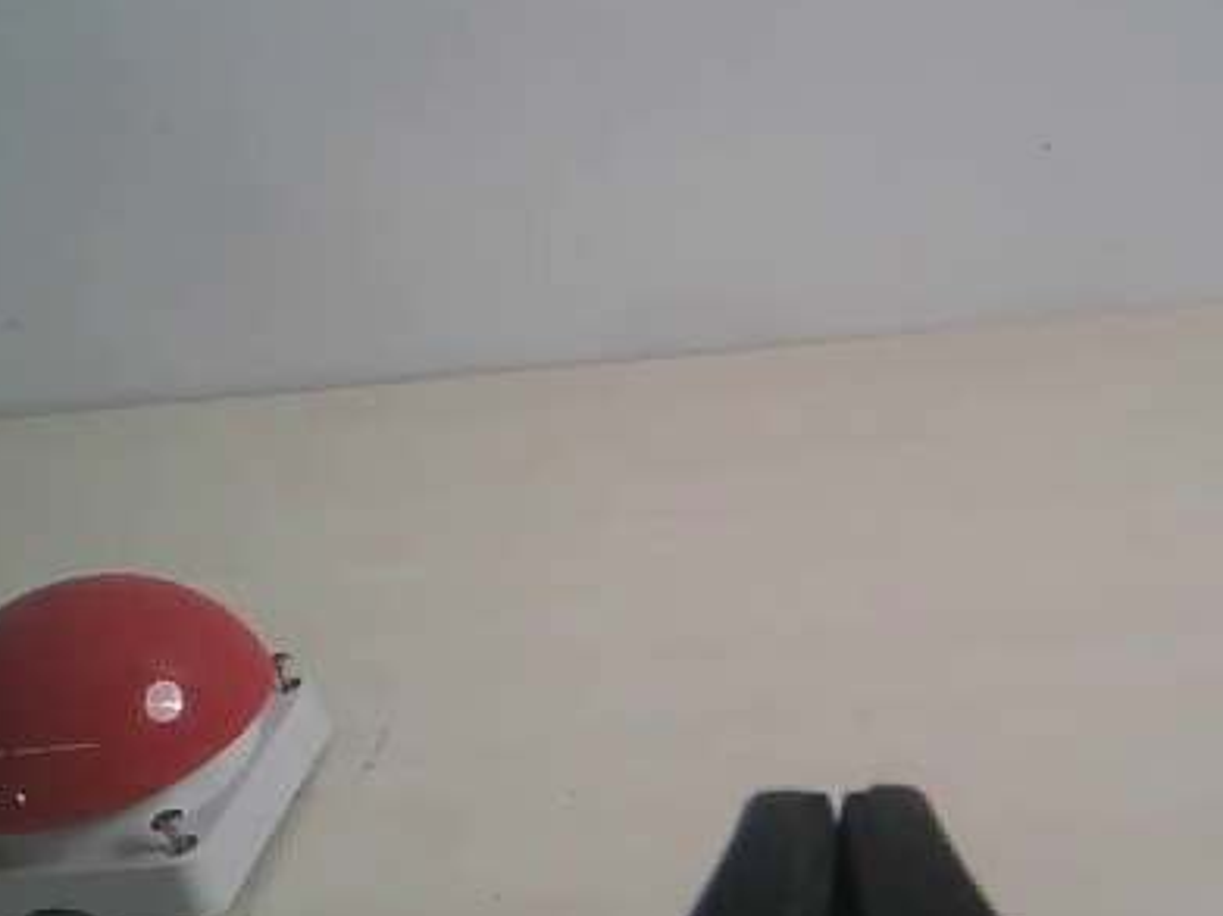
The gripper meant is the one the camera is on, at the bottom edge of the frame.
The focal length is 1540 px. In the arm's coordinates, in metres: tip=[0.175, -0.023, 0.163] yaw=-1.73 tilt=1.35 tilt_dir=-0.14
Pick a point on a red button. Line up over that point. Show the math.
Red button: at (98, 689)
Going straight down, the gripper lands: below the picture
Gap right in the picture ≈ -0.193 m
Gap up in the picture ≈ 0.216 m
Picture right, in the arm's axes = (cos(yaw), sin(yaw)) = (cos(-1.73), sin(-1.73)) = (-0.159, -0.987)
Picture up, in the arm's axes = (-sin(yaw), cos(yaw)) = (0.987, -0.159)
Move = gap right × picture right + gap up × picture up = -0.193 × (-0.159, -0.987) + 0.216 × (0.987, -0.159) = (0.244, 0.156) m
Goal = tip + move = (0.175, -0.023) + (0.244, 0.156) = (0.419, 0.133) m
Length of the move = √(0.244² + 0.156²) = 0.290 m
Already lined up (within 0.02 m)? 0.290 ≥ 0.02, so no
